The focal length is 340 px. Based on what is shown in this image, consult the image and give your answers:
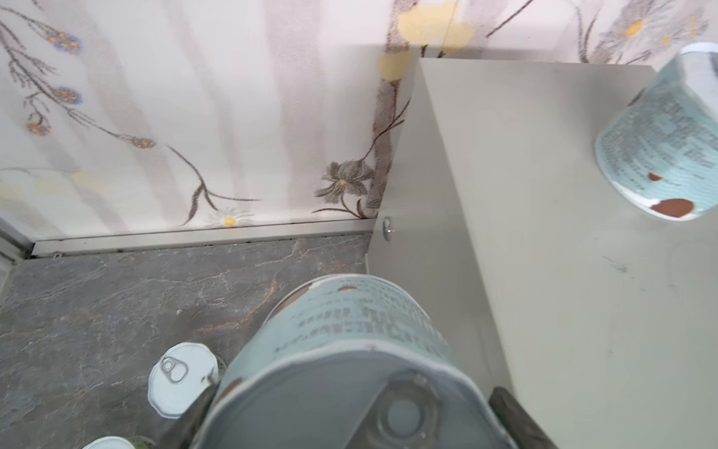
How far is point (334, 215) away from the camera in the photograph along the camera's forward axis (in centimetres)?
61.2

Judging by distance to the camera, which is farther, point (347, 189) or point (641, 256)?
point (347, 189)

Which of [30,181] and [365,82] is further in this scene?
[30,181]

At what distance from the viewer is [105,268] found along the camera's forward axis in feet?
1.660

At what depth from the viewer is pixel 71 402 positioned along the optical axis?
0.426 metres

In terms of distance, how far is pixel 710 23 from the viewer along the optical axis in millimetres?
404

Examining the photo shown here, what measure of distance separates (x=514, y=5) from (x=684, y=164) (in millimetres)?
247

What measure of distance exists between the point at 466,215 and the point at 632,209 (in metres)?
0.109

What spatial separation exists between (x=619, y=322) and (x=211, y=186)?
486mm

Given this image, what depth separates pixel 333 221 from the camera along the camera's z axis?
24.01 inches

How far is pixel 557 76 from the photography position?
0.873ft

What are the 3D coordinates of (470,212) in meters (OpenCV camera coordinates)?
(0.064, -0.007, 0.195)

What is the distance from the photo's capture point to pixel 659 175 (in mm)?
195

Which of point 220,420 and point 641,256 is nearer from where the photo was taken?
point 220,420

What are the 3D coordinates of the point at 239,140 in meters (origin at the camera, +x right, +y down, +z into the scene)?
(-0.156, -0.103, 0.438)

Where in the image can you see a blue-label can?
[353, 318]

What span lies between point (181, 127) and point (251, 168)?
4.11 inches

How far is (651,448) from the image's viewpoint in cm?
15.1
